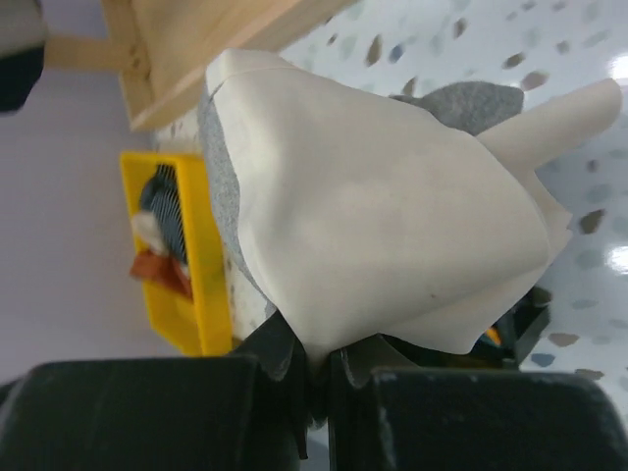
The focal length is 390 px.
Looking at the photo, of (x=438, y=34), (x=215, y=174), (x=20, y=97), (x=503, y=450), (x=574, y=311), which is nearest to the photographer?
(x=503, y=450)

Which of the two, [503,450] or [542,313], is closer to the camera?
[503,450]

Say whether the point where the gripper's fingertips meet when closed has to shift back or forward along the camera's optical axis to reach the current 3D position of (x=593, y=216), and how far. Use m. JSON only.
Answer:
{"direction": "forward", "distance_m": 0.119}

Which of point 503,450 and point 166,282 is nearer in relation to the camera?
point 503,450

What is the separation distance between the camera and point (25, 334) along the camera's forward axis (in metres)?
0.670

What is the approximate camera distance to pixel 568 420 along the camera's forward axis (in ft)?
0.100

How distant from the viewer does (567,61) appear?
0.846 feet

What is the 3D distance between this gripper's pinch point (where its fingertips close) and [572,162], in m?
0.228

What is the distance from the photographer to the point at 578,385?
3.2cm

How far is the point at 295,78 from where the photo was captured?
115 mm

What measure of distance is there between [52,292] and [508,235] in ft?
2.655

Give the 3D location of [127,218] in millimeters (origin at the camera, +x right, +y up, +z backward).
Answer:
(-400, 47, -787)

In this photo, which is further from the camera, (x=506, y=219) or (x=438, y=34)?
(x=438, y=34)

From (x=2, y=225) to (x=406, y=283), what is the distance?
786mm

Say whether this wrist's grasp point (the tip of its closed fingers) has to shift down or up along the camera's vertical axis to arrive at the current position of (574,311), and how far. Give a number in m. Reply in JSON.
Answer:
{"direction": "down", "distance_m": 0.036}

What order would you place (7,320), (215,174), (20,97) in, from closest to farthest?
(215,174)
(20,97)
(7,320)

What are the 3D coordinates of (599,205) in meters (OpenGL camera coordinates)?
(0.193, 0.025, -0.265)

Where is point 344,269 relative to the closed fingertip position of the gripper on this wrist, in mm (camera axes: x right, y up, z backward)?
(7, 11, 53)

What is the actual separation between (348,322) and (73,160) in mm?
803

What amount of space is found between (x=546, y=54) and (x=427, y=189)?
236 millimetres

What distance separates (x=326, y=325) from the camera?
0.093 meters

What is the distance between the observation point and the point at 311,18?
14.96 inches

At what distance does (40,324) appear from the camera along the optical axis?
0.686 metres

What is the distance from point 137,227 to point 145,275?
0.348ft

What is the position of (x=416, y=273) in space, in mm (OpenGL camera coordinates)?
(24, -8, -99)

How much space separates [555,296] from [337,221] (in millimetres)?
271

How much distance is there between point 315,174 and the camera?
0.104 meters
